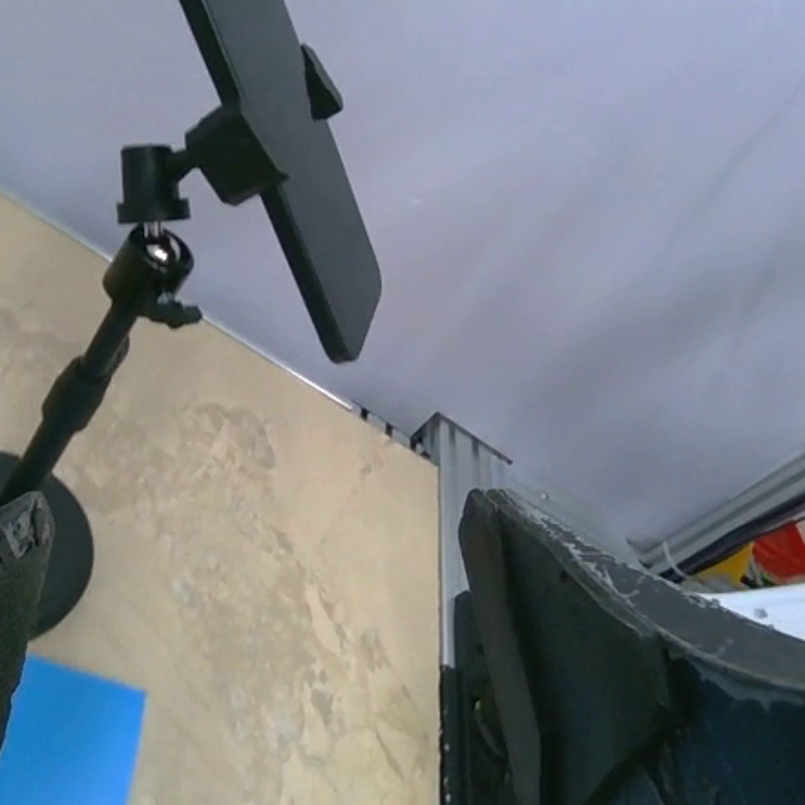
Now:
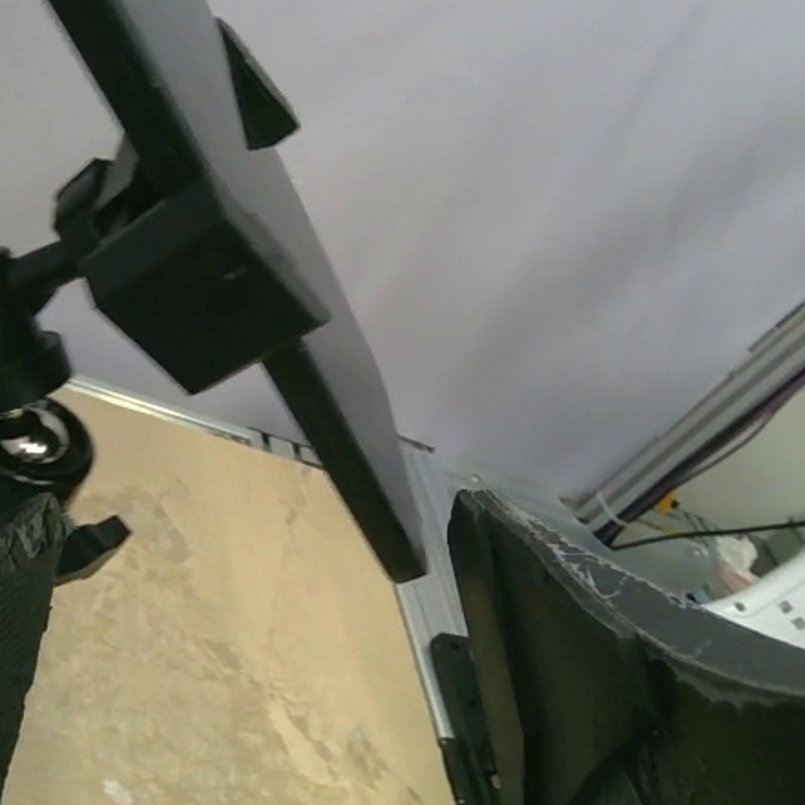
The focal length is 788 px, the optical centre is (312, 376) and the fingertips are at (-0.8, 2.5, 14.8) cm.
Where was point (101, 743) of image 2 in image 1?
[177, 557]
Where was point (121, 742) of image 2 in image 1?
[191, 562]
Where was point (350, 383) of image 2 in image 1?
[321, 232]
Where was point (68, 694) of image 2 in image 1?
[163, 519]
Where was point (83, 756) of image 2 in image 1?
[162, 559]
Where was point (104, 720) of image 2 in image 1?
[184, 544]
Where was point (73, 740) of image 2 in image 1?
[159, 547]
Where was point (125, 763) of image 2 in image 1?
[190, 576]
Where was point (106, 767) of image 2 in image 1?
[177, 573]
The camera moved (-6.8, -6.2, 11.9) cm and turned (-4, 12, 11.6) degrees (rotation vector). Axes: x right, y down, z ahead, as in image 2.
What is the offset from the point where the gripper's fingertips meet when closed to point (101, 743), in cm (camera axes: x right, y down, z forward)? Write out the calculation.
Match in image 1: (177, 557)
Lens distortion: small
Without the rotation = (177, 557) rotated by (4, -12, -11.6) degrees = (39, 550)
Parallax in y = 550 - 743 = -193 px
Pixels from centre = 550 - 376 = 174 px
Depth = (focal length * move down - pixels from centre * move ahead) / parallax = (788 * (-6.2) - 174 * 11.9) / (-193) = (-4885.6 - 2070.6) / (-193) = -6956.2 / (-193) = 36.0 cm
Right of the camera ~ -9.8 cm
Down from the camera ~ 17.0 cm
From the fingertips = (right, down, depth) - fingertips = (-9.8, 17.0, 36.0) - (-0.8, 2.5, 14.8) = (-9.0, 14.5, 21.2) cm
Is that point where the fingertips would close? no
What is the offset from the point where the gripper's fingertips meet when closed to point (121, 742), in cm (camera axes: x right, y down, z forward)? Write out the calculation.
Match in image 1: (191, 562)
Lens distortion: small
Without the rotation = (191, 562) rotated by (4, -12, -11.6) degrees = (55, 551)
Parallax in y = 551 - 742 = -191 px
Pixels from centre = 551 - 376 = 175 px
Depth = (focal length * move down - pixels from centre * move ahead) / parallax = (788 * (-6.2) - 175 * 11.9) / (-191) = (-4885.6 - 2082.5) / (-191) = -6968.1 / (-191) = 36.5 cm
Right of the camera ~ -9.0 cm
Down from the camera ~ 17.1 cm
From the fingertips = (right, down, depth) - fingertips = (-9.0, 17.1, 36.5) - (-0.8, 2.5, 14.8) = (-8.2, 14.6, 21.7) cm
Is that point where the fingertips would close? no
